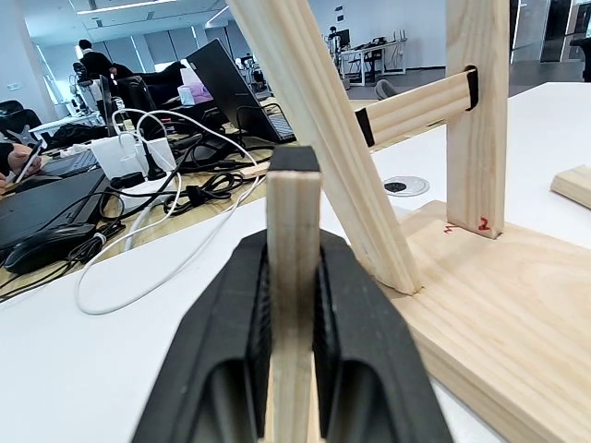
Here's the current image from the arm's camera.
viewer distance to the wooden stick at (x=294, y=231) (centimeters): 7
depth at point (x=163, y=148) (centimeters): 54
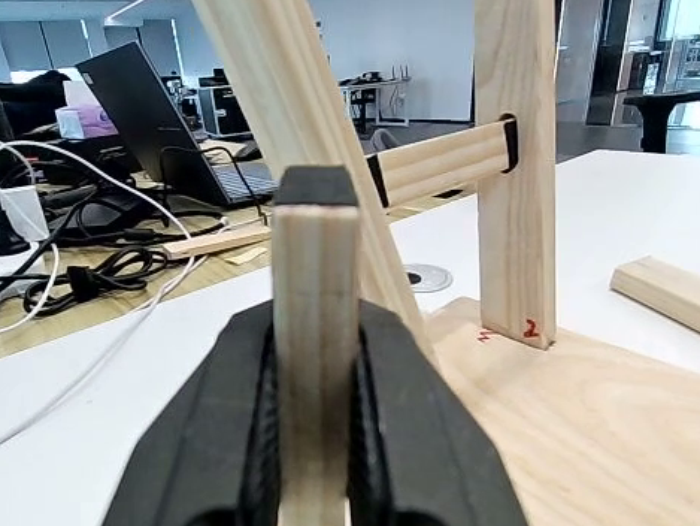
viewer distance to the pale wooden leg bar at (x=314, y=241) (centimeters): 7
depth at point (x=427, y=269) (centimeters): 45
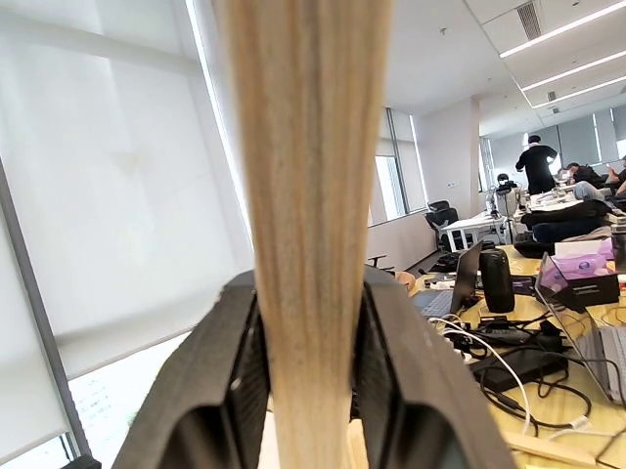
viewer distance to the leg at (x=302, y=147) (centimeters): 5
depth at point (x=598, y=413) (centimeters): 52
